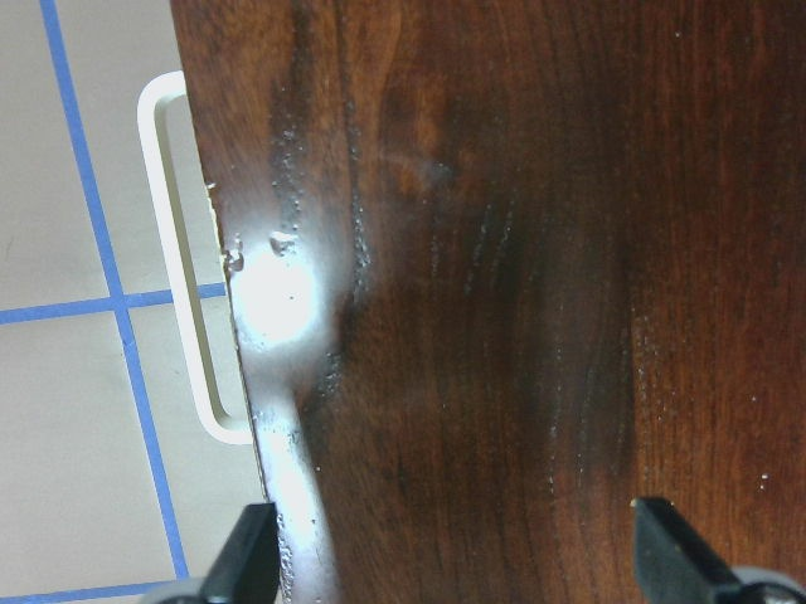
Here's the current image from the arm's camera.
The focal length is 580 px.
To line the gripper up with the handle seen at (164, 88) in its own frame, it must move 5.4 inches up.
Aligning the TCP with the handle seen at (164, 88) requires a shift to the left.
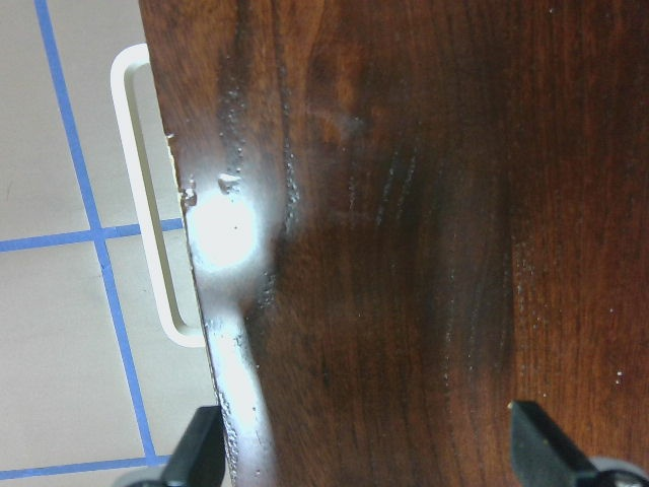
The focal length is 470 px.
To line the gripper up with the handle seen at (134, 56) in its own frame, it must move 5.7 inches up.
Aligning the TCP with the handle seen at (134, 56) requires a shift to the left.
